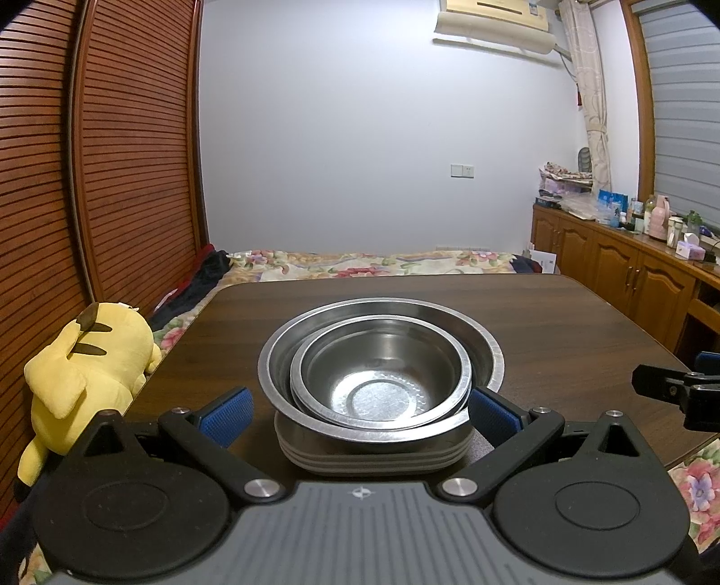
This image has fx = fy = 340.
Pick the farther one: the floral cover at (369, 261) or the yellow plush toy at (85, 360). The floral cover
Pick the farther one: the large steel bowl at (486, 347) or the surface at (146, 168). The surface at (146, 168)
Is the small steel bowl at (378, 382) more distant from the camera than 20 centimeters? Yep
From the camera, how far is the surface at (523, 124) (centimetres)? 198.9 centimeters
How much farther off is the surface at (559, 255) than the surface at (451, 380) (centimetres)? 169.3 centimeters
